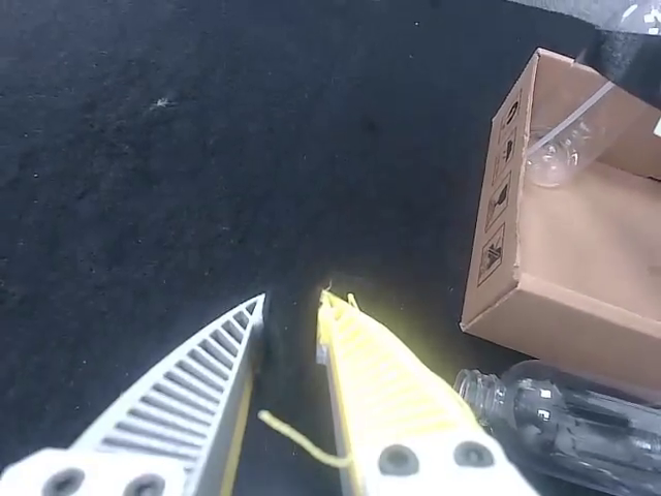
The held bottle at pixel column 563, row 155 is how far from the camera? 26.8 centimetres
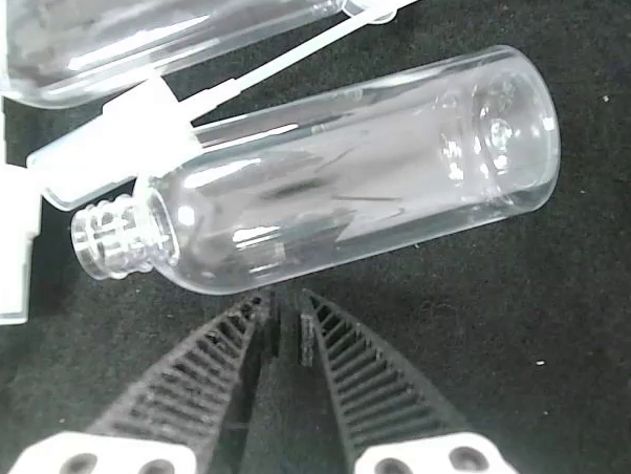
The uncapped bottle at pixel column 343, row 187 is how far from the camera? 12.1 centimetres
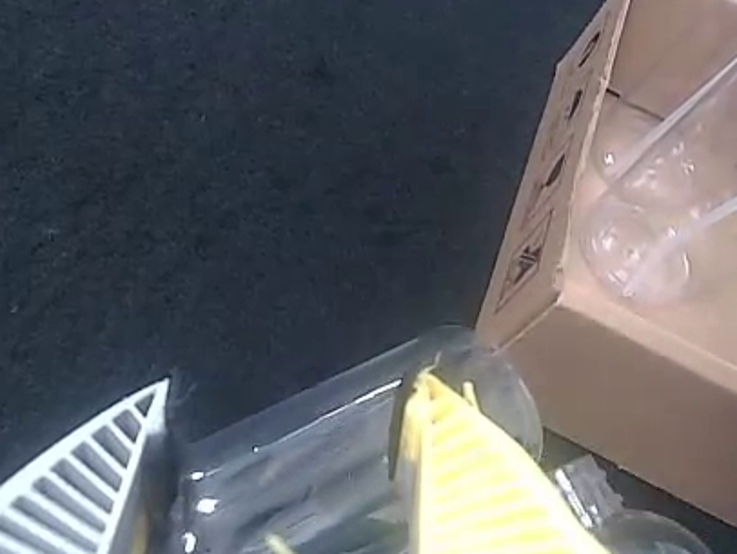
The surface at column 124, row 455 is how far from the camera? 11.0 centimetres
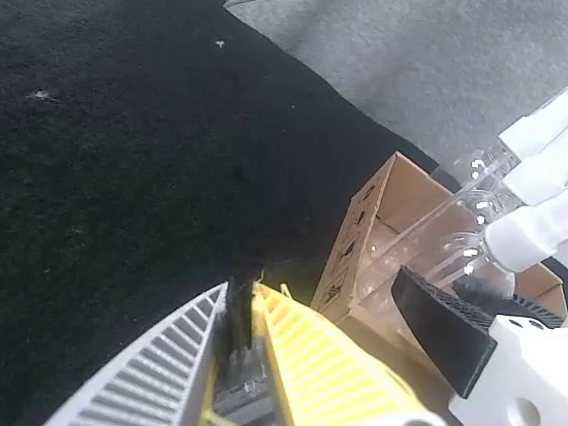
The surface at column 254, row 38 is how far from the camera? 41.2 centimetres
